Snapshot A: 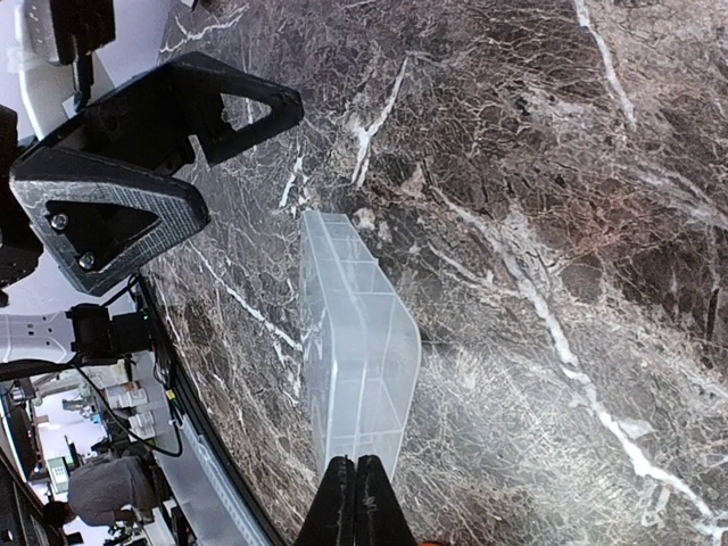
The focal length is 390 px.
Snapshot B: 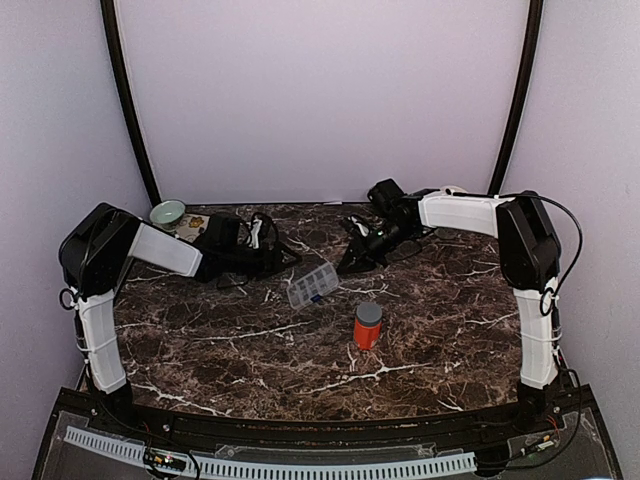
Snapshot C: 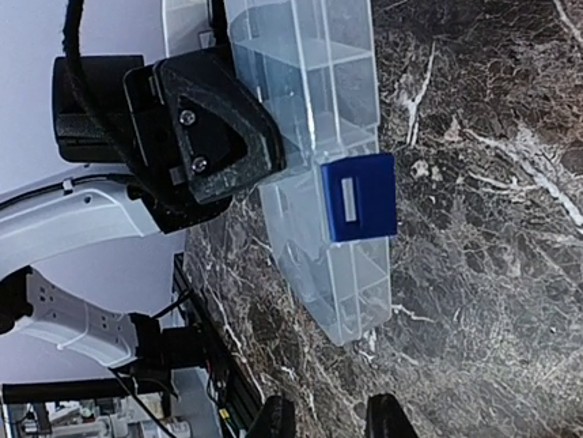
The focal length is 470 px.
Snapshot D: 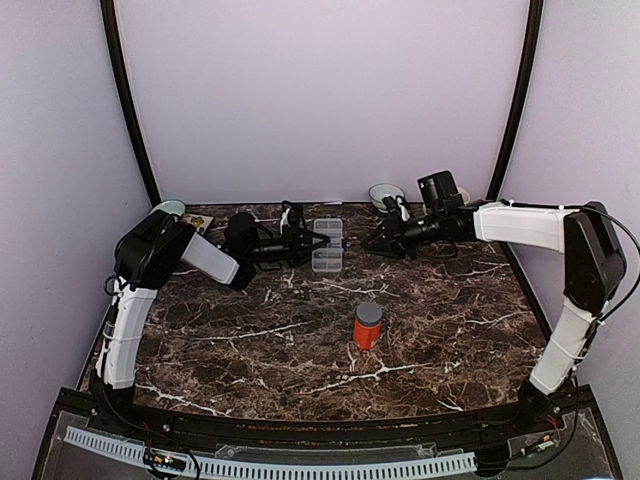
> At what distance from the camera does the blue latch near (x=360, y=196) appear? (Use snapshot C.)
12.4 centimeters
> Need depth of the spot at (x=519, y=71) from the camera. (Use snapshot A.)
12.6 centimeters
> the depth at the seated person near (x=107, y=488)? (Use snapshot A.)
190.3 centimeters
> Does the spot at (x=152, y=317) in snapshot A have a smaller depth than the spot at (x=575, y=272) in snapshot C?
No
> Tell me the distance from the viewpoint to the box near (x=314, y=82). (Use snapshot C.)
11.1 centimeters
